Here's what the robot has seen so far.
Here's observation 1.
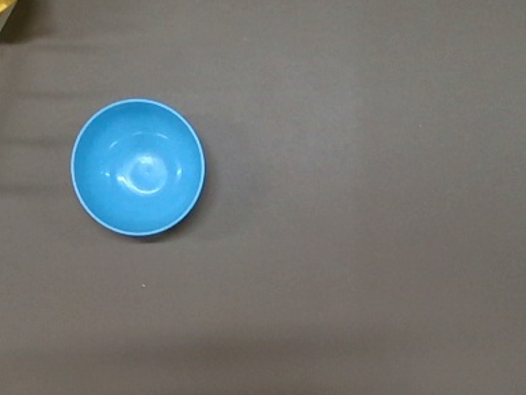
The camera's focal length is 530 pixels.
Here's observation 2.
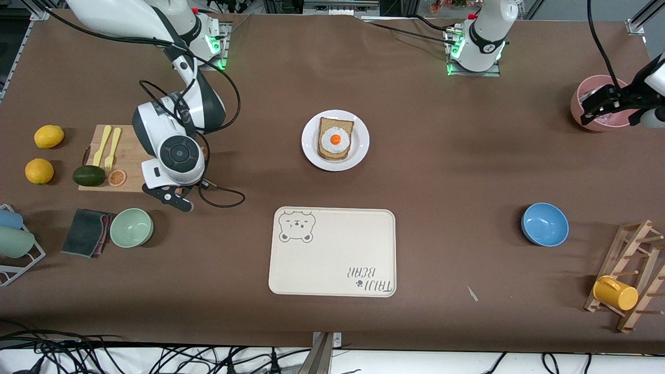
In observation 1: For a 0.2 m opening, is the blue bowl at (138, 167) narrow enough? Yep.
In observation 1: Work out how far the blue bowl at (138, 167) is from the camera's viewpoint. 0.558 m.
